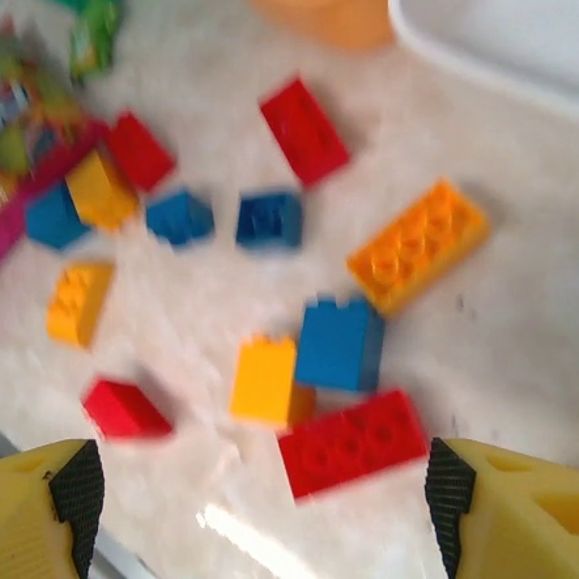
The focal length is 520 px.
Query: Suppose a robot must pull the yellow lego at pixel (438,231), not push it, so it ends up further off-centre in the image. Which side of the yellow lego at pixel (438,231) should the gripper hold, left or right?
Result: right
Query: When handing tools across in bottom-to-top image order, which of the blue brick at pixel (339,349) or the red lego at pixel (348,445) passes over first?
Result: the red lego
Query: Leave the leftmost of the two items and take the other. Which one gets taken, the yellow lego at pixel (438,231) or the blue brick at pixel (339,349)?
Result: the yellow lego
